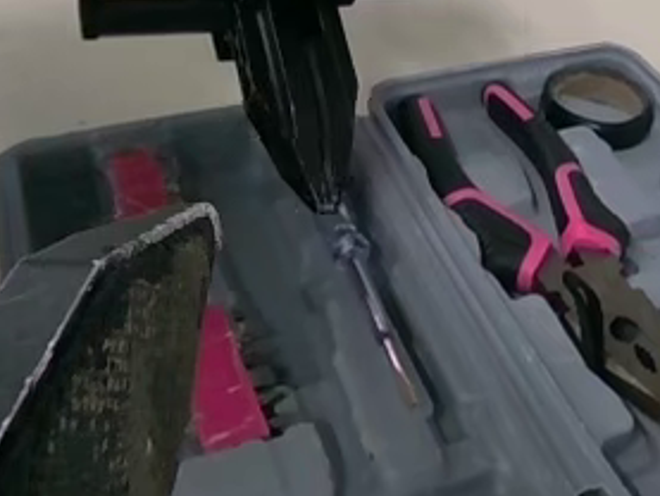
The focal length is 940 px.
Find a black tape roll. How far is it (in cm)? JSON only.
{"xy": [599, 98], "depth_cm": 36.1}
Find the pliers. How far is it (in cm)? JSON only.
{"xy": [620, 332], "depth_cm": 27.4}
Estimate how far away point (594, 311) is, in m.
0.27
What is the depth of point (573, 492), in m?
0.23
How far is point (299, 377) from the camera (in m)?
0.26
